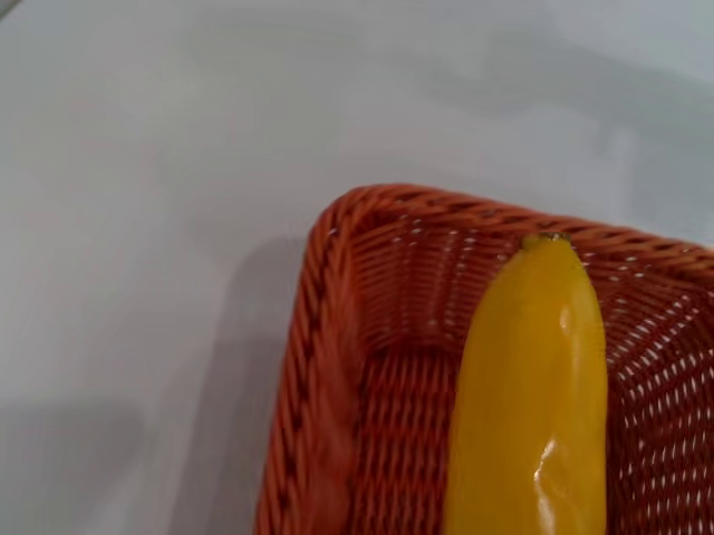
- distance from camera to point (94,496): 28 centimetres.
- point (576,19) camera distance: 43 centimetres.
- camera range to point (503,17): 43 centimetres.
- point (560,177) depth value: 38 centimetres.
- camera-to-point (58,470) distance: 28 centimetres.
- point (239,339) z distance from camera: 32 centimetres.
